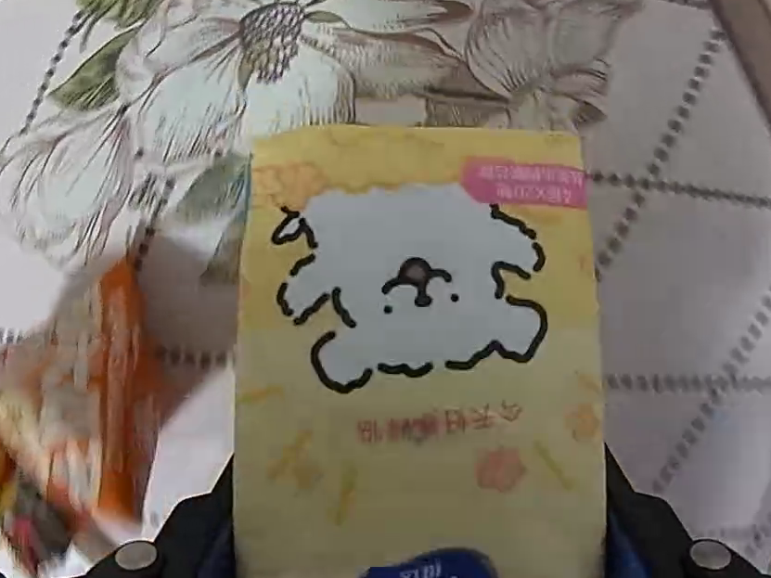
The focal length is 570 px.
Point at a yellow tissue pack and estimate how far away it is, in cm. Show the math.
Pixel: (422, 433)
Edge pixels: (237, 389), (601, 389)
Apparent span = 601 - 237 = 364 px
Real span ≈ 5.5 cm
Distance = focal length * real span / apparent span = 570 * 5.5 / 364 = 8.6 cm
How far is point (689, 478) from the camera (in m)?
0.15
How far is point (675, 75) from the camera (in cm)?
13.5
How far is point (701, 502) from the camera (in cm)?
15.2
